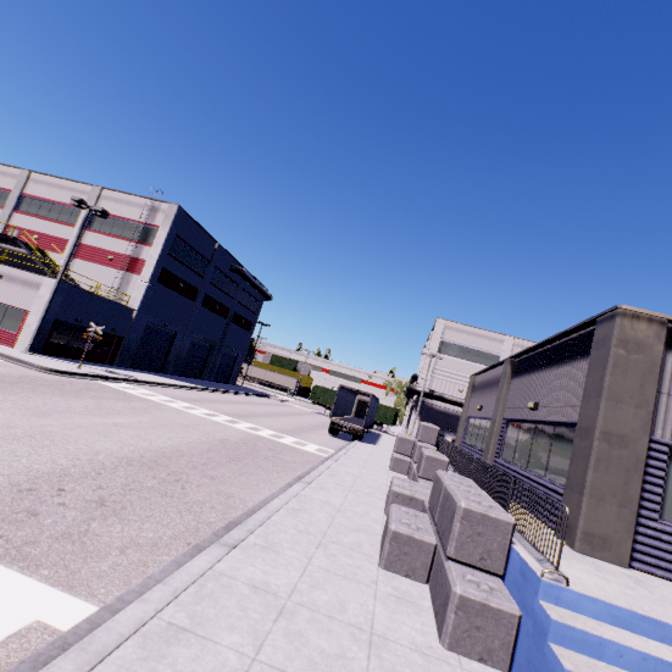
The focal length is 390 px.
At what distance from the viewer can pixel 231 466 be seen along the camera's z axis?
13.1 meters

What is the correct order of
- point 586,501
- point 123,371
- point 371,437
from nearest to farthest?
point 586,501 → point 123,371 → point 371,437

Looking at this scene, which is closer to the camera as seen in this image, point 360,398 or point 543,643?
point 543,643

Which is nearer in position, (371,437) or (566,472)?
(566,472)

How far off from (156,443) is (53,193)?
118 feet

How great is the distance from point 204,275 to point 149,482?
3568 cm

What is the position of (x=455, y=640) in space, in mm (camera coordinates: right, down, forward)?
(1706, 4328, 5521)

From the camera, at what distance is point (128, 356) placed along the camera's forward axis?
34.6 metres

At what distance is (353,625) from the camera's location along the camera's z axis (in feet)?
18.0

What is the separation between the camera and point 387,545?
773 centimetres

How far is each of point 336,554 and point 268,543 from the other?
1.37m

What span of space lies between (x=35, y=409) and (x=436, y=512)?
13.0 metres

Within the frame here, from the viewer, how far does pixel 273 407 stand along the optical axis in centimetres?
4123

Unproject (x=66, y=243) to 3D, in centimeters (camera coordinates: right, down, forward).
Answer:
(-2437, -841, 3634)

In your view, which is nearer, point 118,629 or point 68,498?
point 118,629

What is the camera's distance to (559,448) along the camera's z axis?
9.97m

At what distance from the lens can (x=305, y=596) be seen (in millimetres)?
5886

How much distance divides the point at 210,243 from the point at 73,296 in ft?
54.2

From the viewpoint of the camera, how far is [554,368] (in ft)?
37.3

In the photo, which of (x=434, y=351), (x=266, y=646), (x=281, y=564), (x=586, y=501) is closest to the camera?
(x=266, y=646)

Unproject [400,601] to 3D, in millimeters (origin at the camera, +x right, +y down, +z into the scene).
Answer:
(1095, 4455, 6549)

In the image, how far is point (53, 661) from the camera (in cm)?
362

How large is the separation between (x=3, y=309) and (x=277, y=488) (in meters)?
25.6
